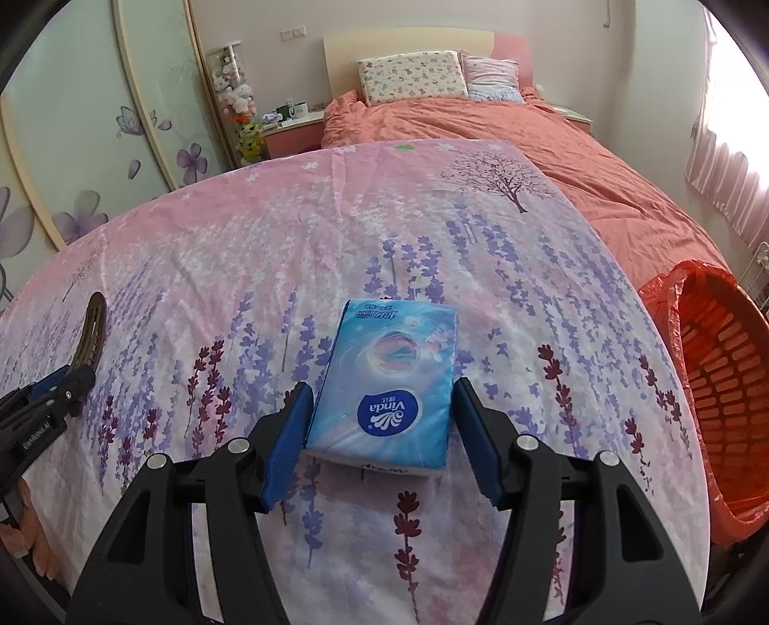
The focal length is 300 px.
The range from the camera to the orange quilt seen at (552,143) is 99.6 centimeters.
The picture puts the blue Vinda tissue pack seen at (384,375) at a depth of 10.9 centimeters.
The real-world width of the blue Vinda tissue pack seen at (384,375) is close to 4.8 centimeters.
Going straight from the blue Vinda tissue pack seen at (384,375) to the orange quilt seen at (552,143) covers 139.0 centimeters.
